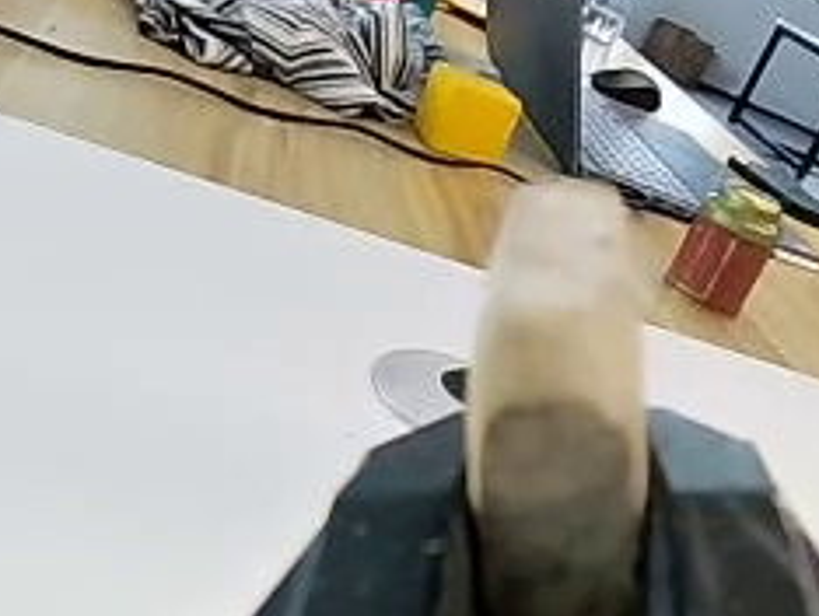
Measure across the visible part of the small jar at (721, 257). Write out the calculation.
True size ≈ 7.6 cm
Opposite edges: (697, 302), (758, 191)
Size in the image = √((758 − 697)² + (302 − 191)²) = 127 px
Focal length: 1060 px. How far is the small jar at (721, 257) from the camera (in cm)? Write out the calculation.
Distance = focal length × true size / size in the image = 1060 × 7.6 / 127 = 63.4 cm
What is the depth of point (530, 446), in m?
0.073
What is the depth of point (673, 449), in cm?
8.2
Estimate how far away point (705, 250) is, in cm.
63.2
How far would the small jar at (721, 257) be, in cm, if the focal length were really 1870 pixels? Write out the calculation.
Distance = focal length × true size / size in the image = 1870 × 7.6 / 127 = 111.9 cm
